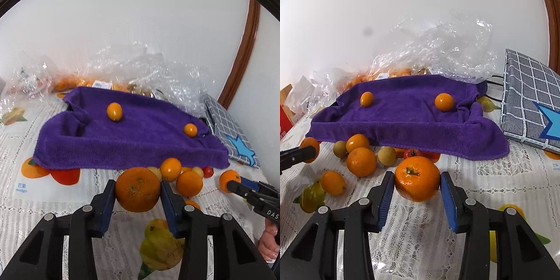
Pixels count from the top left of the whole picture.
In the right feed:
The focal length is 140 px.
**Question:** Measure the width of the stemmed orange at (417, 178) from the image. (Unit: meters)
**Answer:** 0.038

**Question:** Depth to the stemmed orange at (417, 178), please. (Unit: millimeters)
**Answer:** 102

